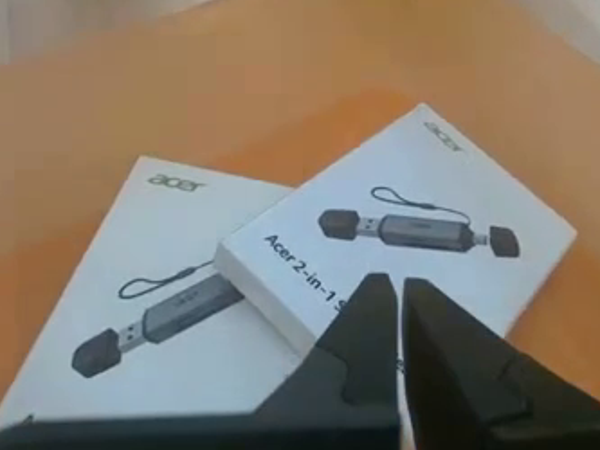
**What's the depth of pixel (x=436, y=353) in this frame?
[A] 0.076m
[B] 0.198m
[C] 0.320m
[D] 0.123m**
A

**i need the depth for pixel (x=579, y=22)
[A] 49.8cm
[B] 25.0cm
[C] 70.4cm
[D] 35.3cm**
D

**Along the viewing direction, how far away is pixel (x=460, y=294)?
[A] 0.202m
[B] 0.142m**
A

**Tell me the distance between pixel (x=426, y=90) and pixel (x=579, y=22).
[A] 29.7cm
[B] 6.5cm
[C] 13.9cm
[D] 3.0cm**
C

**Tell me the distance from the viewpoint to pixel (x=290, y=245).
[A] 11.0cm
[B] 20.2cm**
B

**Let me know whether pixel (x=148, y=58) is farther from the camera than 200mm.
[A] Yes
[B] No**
A

